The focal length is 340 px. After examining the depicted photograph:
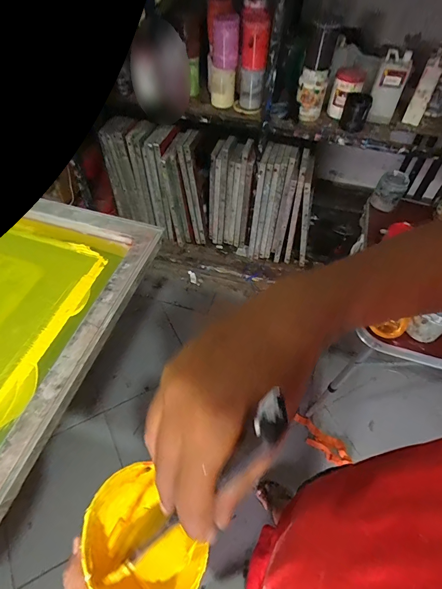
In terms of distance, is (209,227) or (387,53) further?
(209,227)

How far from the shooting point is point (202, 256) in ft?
5.835

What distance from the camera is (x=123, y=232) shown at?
2.069ft

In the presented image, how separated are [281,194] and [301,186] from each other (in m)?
0.090

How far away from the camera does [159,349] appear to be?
157.7 cm

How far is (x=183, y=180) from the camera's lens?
57.38 inches

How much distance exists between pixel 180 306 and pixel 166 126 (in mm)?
817

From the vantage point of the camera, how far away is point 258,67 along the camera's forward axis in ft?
3.706

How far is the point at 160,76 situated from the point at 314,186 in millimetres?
1253

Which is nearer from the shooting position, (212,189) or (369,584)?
(369,584)

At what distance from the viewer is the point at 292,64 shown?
45.24 inches

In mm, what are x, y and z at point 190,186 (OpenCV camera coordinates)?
(-132, -469, 1496)

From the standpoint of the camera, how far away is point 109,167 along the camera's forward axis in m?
1.530

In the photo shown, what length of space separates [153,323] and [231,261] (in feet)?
1.686

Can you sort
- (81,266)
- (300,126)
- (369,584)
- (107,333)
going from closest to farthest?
(369,584) < (107,333) < (81,266) < (300,126)

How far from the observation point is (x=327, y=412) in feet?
4.462

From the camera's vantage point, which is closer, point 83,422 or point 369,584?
point 369,584

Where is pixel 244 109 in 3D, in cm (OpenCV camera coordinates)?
(8.5, -67.8, 126.0)

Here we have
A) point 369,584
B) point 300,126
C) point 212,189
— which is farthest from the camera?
point 212,189

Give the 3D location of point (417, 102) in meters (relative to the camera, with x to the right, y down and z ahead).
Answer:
(0.665, -0.650, 1.162)

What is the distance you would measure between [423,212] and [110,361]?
131.8 cm

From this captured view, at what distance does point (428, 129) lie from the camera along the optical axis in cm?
125.6

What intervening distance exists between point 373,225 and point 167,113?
0.857m
